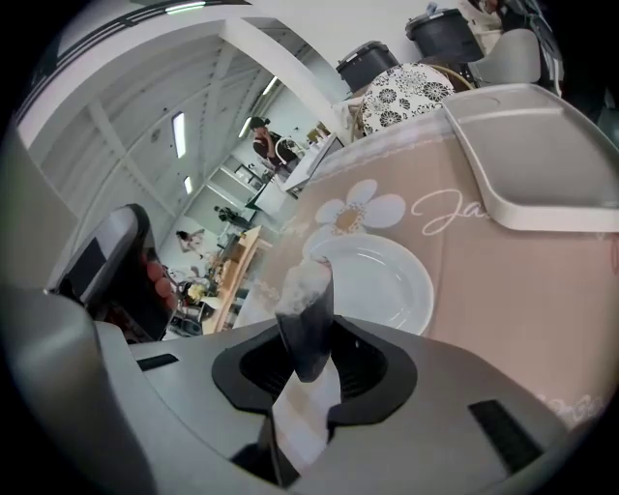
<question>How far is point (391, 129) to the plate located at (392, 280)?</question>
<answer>about 356 mm</answer>
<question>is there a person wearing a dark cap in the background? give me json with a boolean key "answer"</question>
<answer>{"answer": true}</answer>
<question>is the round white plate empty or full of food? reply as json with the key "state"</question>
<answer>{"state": "empty"}</answer>
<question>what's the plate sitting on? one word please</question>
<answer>tablecloth</answer>
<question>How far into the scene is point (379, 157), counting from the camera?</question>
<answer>about 244 mm</answer>
